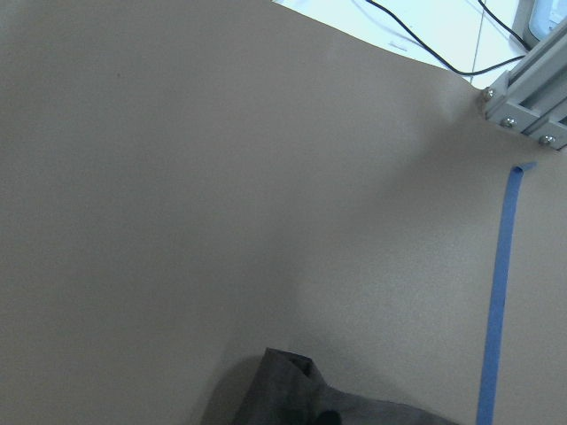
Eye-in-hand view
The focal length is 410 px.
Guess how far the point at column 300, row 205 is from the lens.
27.3 centimetres
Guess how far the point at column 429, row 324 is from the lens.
26.0 centimetres
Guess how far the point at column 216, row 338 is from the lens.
23.3 centimetres
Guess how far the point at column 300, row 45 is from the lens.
32.9 centimetres
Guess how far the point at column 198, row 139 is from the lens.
27.7 centimetres
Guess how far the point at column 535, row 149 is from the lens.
33.3 centimetres
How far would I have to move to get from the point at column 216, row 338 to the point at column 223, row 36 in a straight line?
22.5 centimetres
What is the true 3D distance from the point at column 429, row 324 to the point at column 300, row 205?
11.1 centimetres
